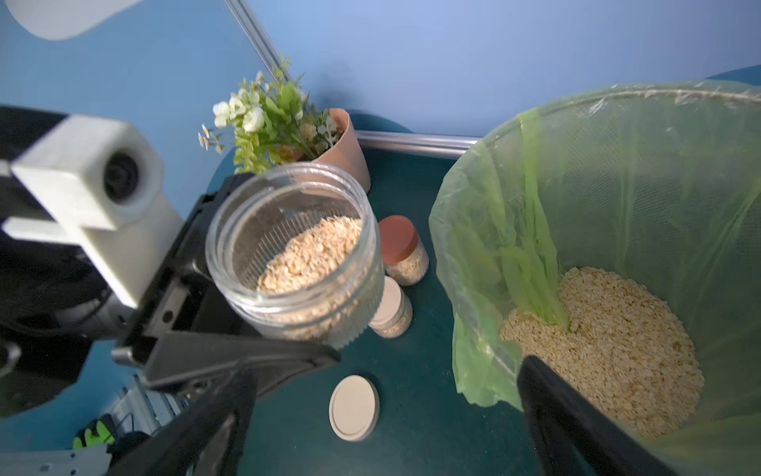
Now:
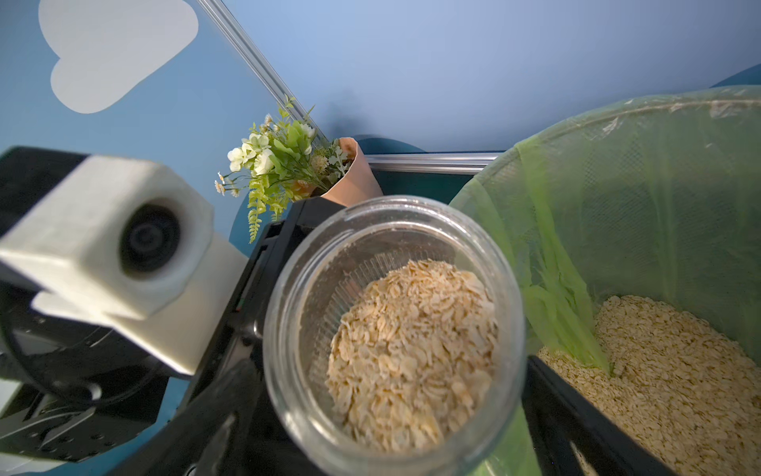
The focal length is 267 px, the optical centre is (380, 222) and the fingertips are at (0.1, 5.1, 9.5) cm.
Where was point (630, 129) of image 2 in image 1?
[612, 110]
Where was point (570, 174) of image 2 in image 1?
[558, 147]
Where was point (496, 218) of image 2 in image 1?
[495, 178]
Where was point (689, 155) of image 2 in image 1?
[653, 137]
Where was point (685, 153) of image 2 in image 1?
[651, 135]
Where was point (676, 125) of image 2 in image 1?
[648, 110]
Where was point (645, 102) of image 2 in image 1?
[626, 87]
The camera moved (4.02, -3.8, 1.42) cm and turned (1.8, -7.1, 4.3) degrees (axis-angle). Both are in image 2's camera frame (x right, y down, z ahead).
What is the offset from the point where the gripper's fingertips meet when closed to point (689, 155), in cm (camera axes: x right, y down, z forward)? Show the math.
Match in image 1: (653, 137)
Lens distortion: small
Corrected for the turn = (653, 137) rotated by (-1.8, 7.1, -4.3) degrees = (718, 110)
Disparity in y = 110 - 155 = -45 px
Pixels from centre = 110 - 222 = -112 px
Depth = (focal length * move down - pixels from centre * move ahead) / disparity = (267 * (-3.8) - (-112) * 1.42) / (-45) = (-1014.6 - (-159.04)) / (-45) = -855.56 / (-45) = 19.0 cm
Right of the camera ~ 22.0 cm
Down from the camera ~ -4.4 cm
From the fingertips = (right, down, depth) - fingertips = (22.0, -4.4, 19.0) - (0.1, 5.1, 9.5) = (21.9, -9.5, 9.5) cm
Between the fingers? no
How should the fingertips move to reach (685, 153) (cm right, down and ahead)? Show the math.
Match in image 1: (651, 135)
Lens distortion: small
Corrected for the turn = (651, 135) rotated by (-1.8, 7.1, -4.3) degrees = (716, 108)
Disparity in y = 108 - 153 = -45 px
Pixels from centre = 108 - 222 = -114 px
Depth = (focal length * move down - pixels from centre * move ahead) / disparity = (267 * (-3.8) - (-114) * 1.42) / (-45) = (-1014.6 - (-161.88)) / (-45) = -852.72 / (-45) = 18.9 cm
Right of the camera ~ 21.7 cm
Down from the camera ~ -4.5 cm
From the fingertips = (right, down, depth) - fingertips = (21.7, -4.5, 18.9) - (0.1, 5.1, 9.5) = (21.6, -9.6, 9.4) cm
Between the fingers? no
